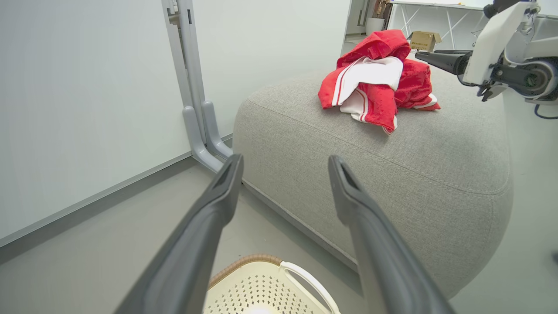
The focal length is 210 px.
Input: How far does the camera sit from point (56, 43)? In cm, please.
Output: ~39.3 centimetres.
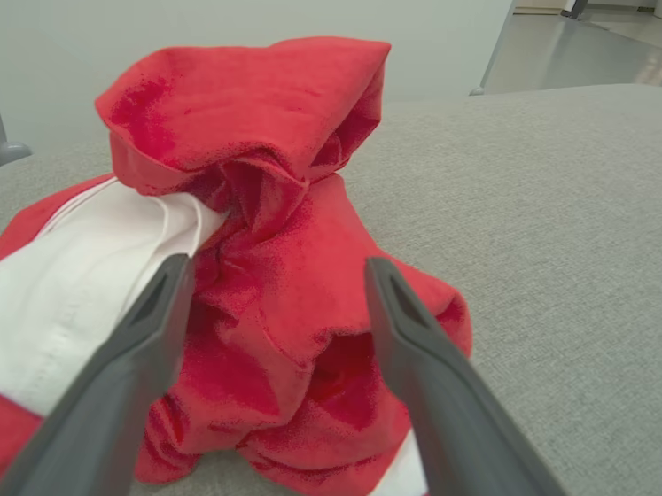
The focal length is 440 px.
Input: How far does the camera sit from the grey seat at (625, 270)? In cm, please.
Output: ~31.0 centimetres.
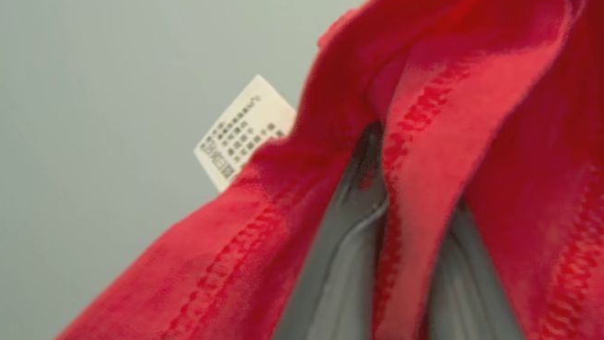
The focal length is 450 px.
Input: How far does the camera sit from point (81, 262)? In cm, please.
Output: ~76.8 centimetres.
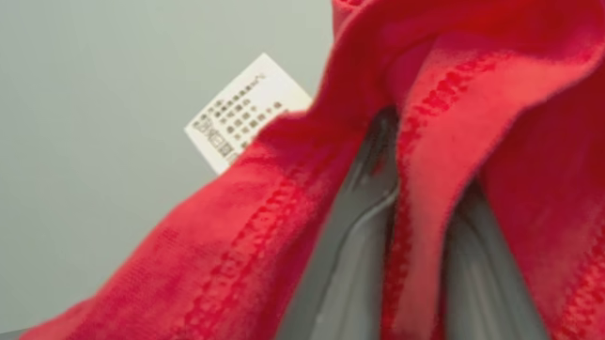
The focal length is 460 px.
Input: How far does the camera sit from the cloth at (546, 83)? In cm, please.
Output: ~6.7 centimetres.
